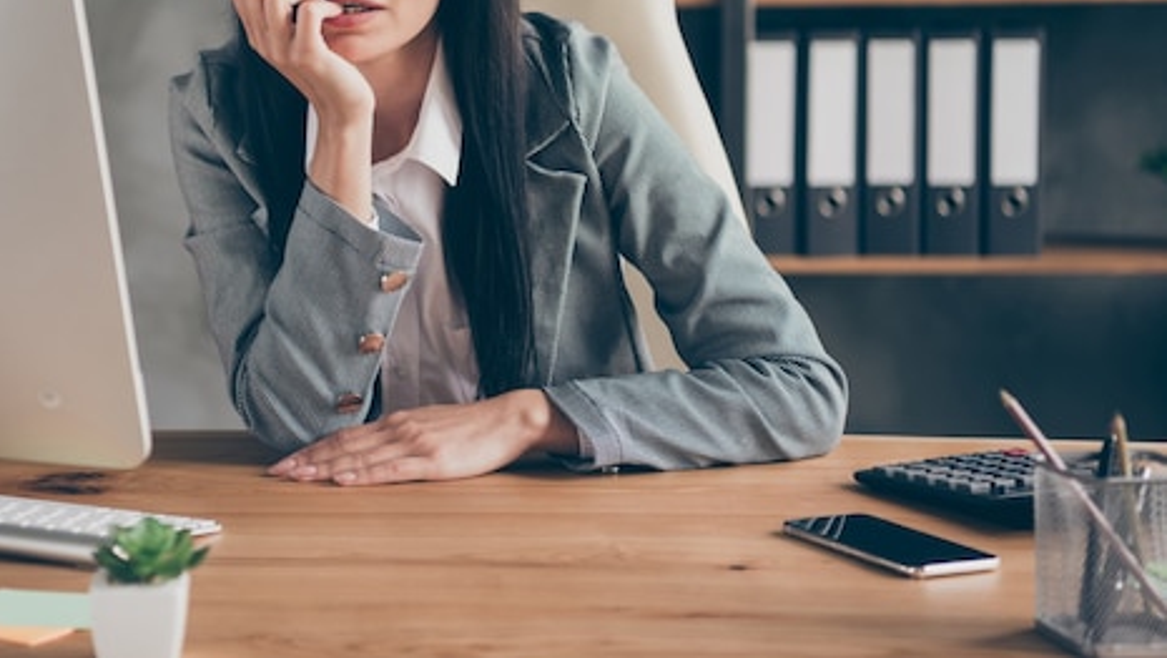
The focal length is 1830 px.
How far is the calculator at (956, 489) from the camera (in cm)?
119.0
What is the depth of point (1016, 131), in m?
2.748
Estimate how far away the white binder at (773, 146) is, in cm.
278.3
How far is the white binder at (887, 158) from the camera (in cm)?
274.8
